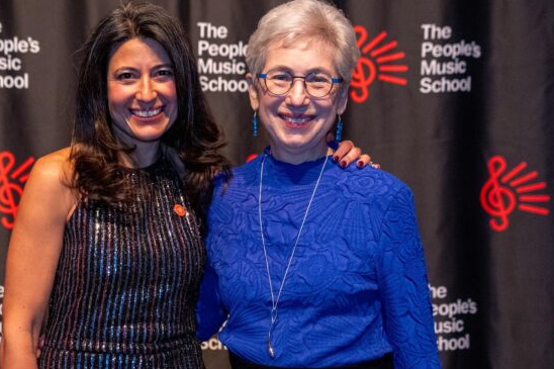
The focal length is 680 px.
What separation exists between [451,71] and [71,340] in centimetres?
193

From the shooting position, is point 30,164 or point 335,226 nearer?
point 335,226

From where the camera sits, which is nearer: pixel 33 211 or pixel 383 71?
pixel 33 211

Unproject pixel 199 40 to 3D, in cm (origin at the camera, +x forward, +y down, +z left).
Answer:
(272, -58, 31)

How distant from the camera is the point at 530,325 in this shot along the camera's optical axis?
2.90 meters

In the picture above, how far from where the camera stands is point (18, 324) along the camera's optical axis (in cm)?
152

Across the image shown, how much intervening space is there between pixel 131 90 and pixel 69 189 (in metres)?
0.28

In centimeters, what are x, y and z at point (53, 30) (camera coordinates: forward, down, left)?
(265, -61, 89)

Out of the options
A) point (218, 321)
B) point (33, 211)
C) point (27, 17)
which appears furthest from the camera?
point (27, 17)

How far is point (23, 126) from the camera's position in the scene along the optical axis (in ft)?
8.75

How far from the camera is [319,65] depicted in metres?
1.57

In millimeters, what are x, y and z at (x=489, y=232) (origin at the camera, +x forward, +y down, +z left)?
(2870, 196, -878)

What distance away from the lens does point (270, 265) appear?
1.55 m

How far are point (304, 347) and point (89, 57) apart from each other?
0.85 m

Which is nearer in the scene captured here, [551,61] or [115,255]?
[115,255]

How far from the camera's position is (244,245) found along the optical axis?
1.61 m

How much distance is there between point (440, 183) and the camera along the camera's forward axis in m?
2.84

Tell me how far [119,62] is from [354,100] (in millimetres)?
1374

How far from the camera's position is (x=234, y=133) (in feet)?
9.06

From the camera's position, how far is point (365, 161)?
1645 mm

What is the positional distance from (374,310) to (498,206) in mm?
1504

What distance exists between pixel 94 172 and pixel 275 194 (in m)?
0.43

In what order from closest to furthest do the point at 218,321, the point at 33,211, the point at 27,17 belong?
the point at 33,211, the point at 218,321, the point at 27,17
